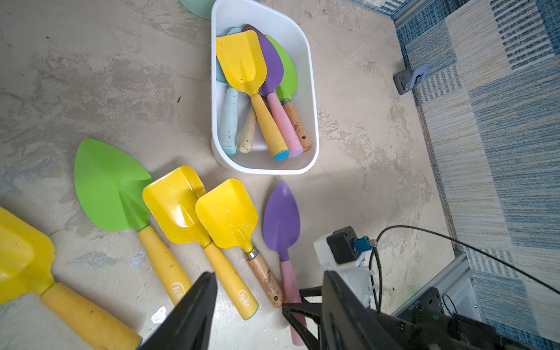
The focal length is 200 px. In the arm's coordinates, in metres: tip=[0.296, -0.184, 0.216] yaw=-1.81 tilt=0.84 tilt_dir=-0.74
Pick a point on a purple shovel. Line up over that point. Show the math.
Purple shovel: at (282, 220)
Spot straight below the gripper: (203, 244)
Error right in the image ~ 0.123 m
Error up in the image ~ 0.028 m
Image right, in the arm's axes = (cos(yaw), sin(yaw)) = (cos(-1.81), sin(-1.81)) = (-0.237, -0.972)
Image up, in the arm's axes = (-sin(yaw), cos(yaw)) = (0.972, -0.237)
Move = error right * image right + error up * image up = 0.123 * (-0.237, -0.972) + 0.028 * (0.972, -0.237) = (-0.002, -0.126) m
Goal = tip + move = (0.296, -0.184) + (-0.002, -0.126) = (0.294, -0.310) m
Length of the move = sqrt((-0.002)**2 + (-0.126)**2) = 0.126 m
Lined up already (within 0.02 m)? 0.126 >= 0.02, so no
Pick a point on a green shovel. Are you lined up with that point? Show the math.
Green shovel: at (108, 184)
Spot straight below the gripper: (203, 244)
Error right in the image ~ -0.106 m
Error up in the image ~ 0.064 m
Image right, in the arm's axes = (cos(yaw), sin(yaw)) = (cos(-1.81), sin(-1.81)) = (-0.237, -0.972)
Image up, in the arm's axes = (-sin(yaw), cos(yaw)) = (0.972, -0.237)
Move = error right * image right + error up * image up = -0.106 * (-0.237, -0.972) + 0.064 * (0.972, -0.237) = (0.087, 0.088) m
Goal = tip + move = (0.296, -0.184) + (0.087, 0.088) = (0.383, -0.096) m
Length of the move = sqrt(0.087**2 + 0.088**2) = 0.124 m
Lined up (within 0.02 m)? 0.124 >= 0.02, so no
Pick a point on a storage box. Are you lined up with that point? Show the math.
Storage box: at (314, 121)
Spot straight below the gripper: (203, 244)
Error right in the image ~ 0.144 m
Error up in the image ~ 0.169 m
Image right, in the arm's axes = (cos(yaw), sin(yaw)) = (cos(-1.81), sin(-1.81)) = (-0.237, -0.972)
Image up, in the arm's axes = (-sin(yaw), cos(yaw)) = (0.972, -0.237)
Move = error right * image right + error up * image up = 0.144 * (-0.237, -0.972) + 0.169 * (0.972, -0.237) = (0.130, -0.180) m
Goal = tip + move = (0.296, -0.184) + (0.130, -0.180) = (0.426, -0.364) m
Length of the move = sqrt(0.130**2 + (-0.180)**2) = 0.222 m
Lined up (within 0.02 m)? 0.222 >= 0.02, so no
